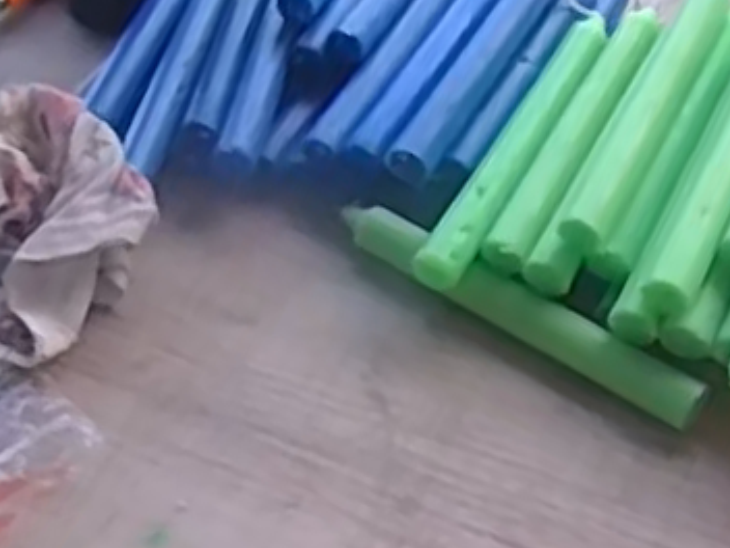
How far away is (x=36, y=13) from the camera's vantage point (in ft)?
2.24

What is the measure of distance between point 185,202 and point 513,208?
0.14 m

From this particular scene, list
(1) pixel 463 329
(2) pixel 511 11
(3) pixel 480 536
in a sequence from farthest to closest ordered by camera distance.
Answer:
(2) pixel 511 11, (1) pixel 463 329, (3) pixel 480 536

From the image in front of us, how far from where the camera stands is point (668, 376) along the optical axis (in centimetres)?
46.9

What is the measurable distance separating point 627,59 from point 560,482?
204mm

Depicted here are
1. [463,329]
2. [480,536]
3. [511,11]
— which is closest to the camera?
[480,536]

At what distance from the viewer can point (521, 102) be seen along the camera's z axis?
1.802 ft

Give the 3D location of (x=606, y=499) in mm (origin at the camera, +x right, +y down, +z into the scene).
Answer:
(86, 80, 451)

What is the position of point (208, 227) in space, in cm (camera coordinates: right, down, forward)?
(-6.8, -2.0, 55.2)

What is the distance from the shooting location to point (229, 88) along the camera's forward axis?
0.58m

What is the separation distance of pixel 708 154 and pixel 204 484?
23.1 centimetres

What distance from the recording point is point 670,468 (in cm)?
45.5

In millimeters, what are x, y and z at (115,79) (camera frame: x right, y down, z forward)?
(-114, -89, 582)

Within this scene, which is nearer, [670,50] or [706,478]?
[706,478]

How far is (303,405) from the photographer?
492 mm

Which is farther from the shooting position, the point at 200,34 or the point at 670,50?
the point at 200,34

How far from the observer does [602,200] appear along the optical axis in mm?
486

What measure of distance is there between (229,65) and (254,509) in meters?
0.22

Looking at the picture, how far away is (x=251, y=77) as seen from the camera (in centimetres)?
58.1

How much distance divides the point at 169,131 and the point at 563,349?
201mm

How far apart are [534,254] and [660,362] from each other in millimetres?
63

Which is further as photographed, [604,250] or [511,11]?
[511,11]

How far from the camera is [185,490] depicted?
472mm
